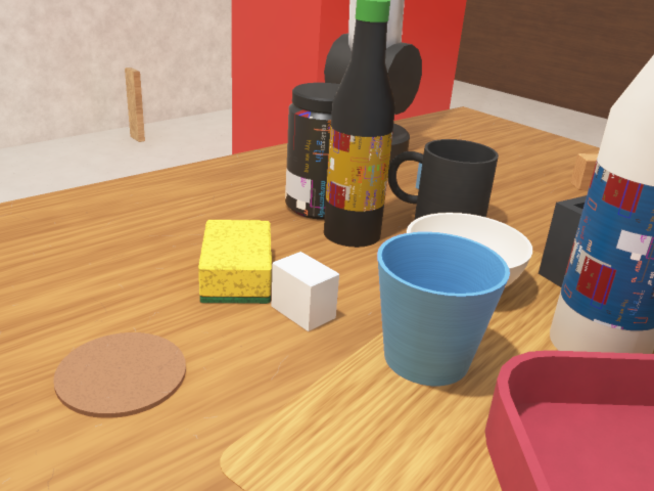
Of the block @ (305, 291) and the cup @ (432, 319), the one with the larger depth is the block.
The distance from the camera to pixel (382, 11) is 54.8 centimetres.
Measured from the camera, pixel (574, 440) is 40.9 centimetres away.
The bottle @ (361, 135) has a depth from the camera of 58.2 centimetres.
The distance between the camera and pixel (617, 203) comes out to 42.9 centimetres.
The real-world distance between the cup @ (432, 319) and the block @ (305, 291) is approximately 11.5 centimetres.
